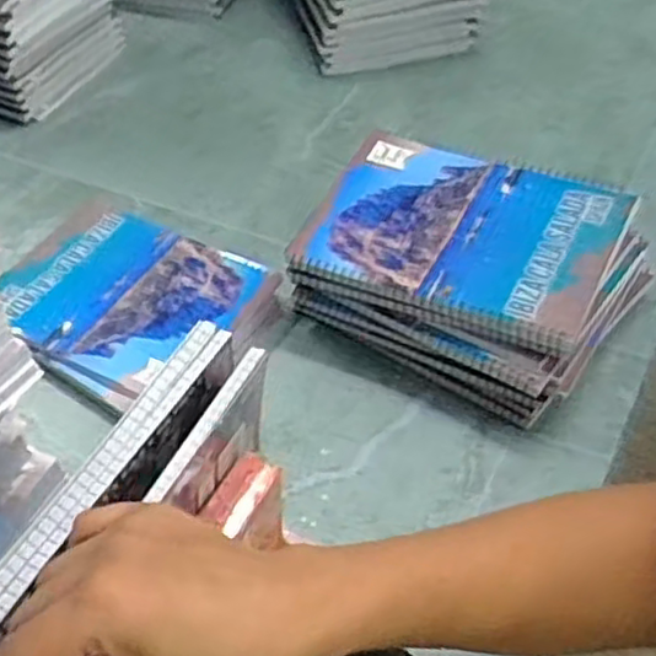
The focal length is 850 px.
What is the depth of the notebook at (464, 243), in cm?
59.7
